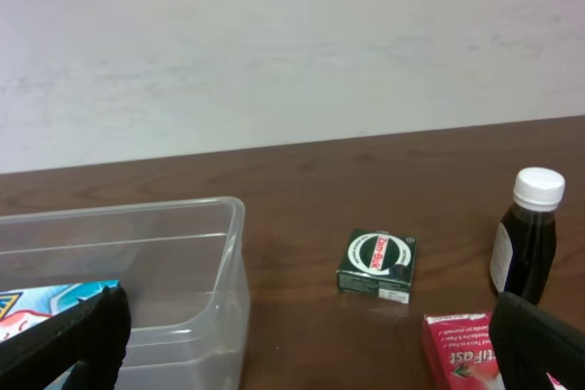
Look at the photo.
Best lateral move for the gripper to clear the small green box at (x=376, y=266): left.
The answer for where the small green box at (x=376, y=266) is vertically in the image relative to the white cap at (x=539, y=188) is down.
The side of the image the white cap at (x=539, y=188) must move toward to reach the small green box at (x=376, y=266) is the left.
